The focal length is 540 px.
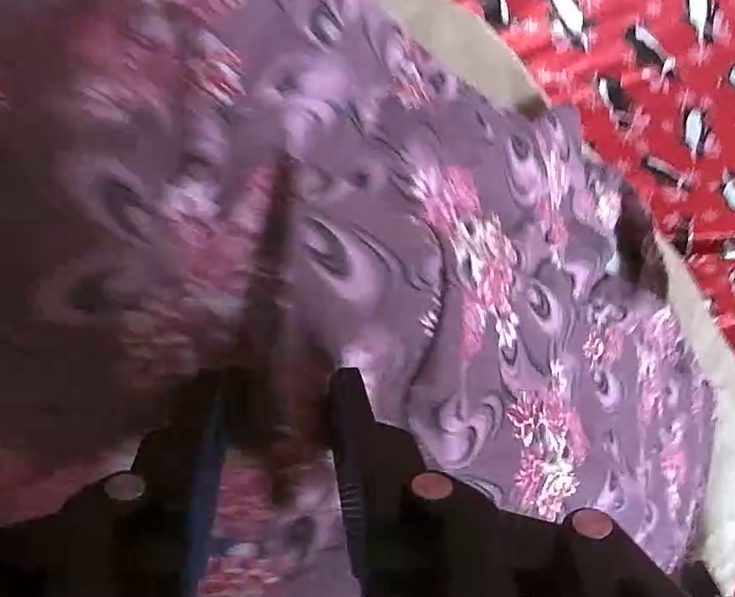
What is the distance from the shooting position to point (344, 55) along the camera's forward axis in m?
0.160

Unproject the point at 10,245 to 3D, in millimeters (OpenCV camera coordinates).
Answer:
(-78, -10, 98)

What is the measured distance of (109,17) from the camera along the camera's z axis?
0.391 ft

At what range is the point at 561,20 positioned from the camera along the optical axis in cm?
31.9

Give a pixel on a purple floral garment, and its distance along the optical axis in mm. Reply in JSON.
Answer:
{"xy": [148, 131], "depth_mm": 123}

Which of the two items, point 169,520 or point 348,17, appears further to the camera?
point 348,17

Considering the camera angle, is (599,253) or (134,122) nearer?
(134,122)

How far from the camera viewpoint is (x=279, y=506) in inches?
5.09

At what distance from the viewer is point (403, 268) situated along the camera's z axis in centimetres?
17.0

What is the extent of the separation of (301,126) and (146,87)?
0.048m

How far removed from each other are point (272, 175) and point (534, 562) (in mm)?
116

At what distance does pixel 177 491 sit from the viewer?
80mm

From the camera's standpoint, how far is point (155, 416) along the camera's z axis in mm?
112

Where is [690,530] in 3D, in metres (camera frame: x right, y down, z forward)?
(0.246, 0.175, 0.317)

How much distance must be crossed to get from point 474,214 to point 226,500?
0.464 ft

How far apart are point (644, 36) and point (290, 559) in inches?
14.76

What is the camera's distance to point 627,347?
0.911ft

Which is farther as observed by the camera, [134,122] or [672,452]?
[672,452]
